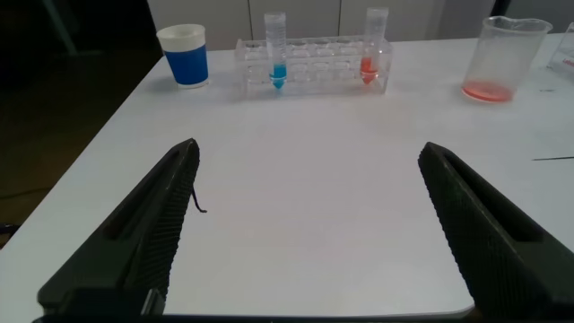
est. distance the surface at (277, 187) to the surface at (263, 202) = 2.6 cm.
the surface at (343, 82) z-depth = 46.7 cm.
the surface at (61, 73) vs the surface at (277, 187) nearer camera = The surface at (277, 187).
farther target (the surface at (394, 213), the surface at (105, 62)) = The surface at (105, 62).
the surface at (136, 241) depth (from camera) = 7.1 cm.
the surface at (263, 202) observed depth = 30.1 cm.
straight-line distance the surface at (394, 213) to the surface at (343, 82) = 25.6 cm.
